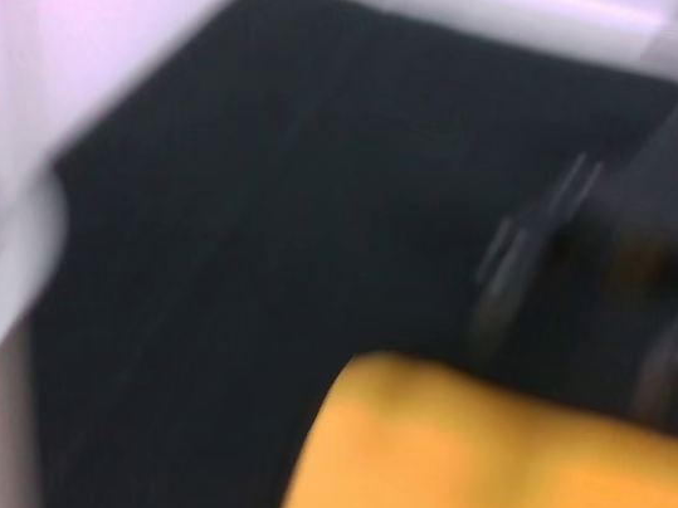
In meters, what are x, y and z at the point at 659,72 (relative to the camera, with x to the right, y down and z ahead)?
(0.291, -0.165, 0.698)

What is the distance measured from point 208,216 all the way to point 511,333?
208mm

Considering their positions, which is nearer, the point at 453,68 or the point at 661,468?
the point at 661,468

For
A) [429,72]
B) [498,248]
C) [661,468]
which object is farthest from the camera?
[429,72]

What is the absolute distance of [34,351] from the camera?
414mm

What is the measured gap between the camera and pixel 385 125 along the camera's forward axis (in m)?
0.600

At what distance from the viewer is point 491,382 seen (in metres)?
0.428

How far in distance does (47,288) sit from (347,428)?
19.3 cm

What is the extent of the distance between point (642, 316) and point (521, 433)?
0.434 feet

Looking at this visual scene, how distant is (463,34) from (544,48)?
0.075m

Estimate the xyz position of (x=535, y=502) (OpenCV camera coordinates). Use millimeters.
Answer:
(96, 121, 375)

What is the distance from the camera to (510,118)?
2.049ft

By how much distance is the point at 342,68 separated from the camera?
2.151ft

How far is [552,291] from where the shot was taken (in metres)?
0.488

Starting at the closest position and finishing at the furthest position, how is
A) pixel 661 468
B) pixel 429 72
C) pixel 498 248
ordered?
pixel 661 468 < pixel 498 248 < pixel 429 72

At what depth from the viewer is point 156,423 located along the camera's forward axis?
0.391m

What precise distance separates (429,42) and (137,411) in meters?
0.453

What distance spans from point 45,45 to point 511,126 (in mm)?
348

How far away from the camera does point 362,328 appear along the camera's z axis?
0.448 meters

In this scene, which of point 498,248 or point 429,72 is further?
point 429,72

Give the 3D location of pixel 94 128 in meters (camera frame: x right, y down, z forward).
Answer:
(-0.175, -0.090, 0.557)

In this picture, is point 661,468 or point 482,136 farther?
point 482,136

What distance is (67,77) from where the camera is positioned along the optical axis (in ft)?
1.735
